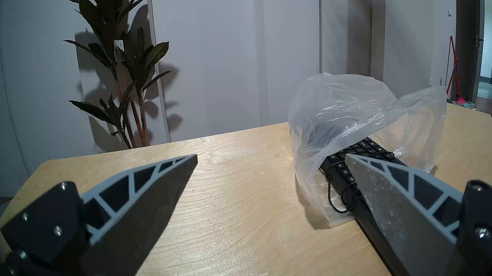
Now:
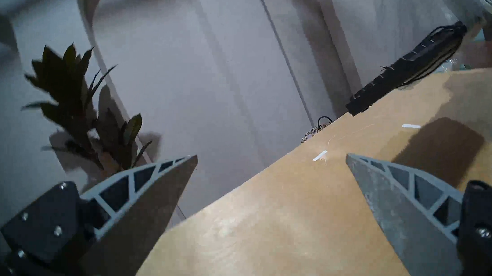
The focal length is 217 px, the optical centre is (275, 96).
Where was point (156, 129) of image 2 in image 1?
[176, 62]
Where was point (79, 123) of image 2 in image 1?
[109, 31]
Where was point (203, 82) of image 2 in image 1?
[235, 36]
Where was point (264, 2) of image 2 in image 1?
out of view
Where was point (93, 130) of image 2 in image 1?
[121, 41]
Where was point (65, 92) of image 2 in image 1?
out of view
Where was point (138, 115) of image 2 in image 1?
[166, 43]
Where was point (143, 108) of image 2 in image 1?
[172, 37]
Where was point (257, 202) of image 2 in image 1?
[256, 147]
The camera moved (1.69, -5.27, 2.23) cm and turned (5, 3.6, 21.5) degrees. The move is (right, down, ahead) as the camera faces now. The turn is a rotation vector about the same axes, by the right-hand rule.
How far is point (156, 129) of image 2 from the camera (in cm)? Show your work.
Same point in image 1: (176, 62)
Lens distortion: small
Without the rotation = (176, 62) rotated by (-5, -3.6, -21.5) degrees = (157, 122)
Parallax in y = 122 - 129 = -7 px, too small to triangulate
Estimated depth: about 156.8 cm
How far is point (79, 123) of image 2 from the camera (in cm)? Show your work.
Same point in image 1: (109, 31)
Lens distortion: too large to triangulate
Estimated depth: about 101.2 cm
